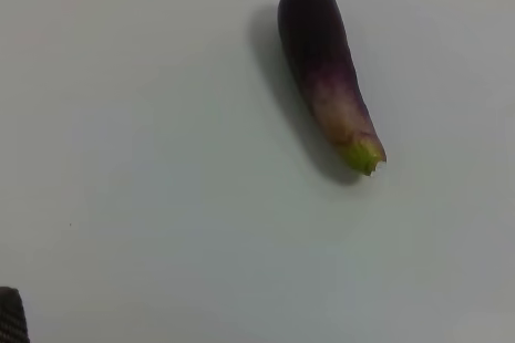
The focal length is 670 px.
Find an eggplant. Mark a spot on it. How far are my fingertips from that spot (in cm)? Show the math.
Where the fingertips would meet: pixel (297, 327), depth ≈ 12.0 cm
Eggplant: pixel (327, 68), depth ≈ 41.6 cm
Ahead = object depth − fingertip depth = 41.6 − 12.0 = 29.6 cm
Right of the fingertips ≈ 2.8 cm
Down from the fingertips ≈ -9.1 cm
Total distance = √(ahead² + right² + down²) = √(29.6² + 2.8² + (-9.1)²) = 31.1 cm
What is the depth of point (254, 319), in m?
0.367
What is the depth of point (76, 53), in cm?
47.9
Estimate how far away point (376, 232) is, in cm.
39.6
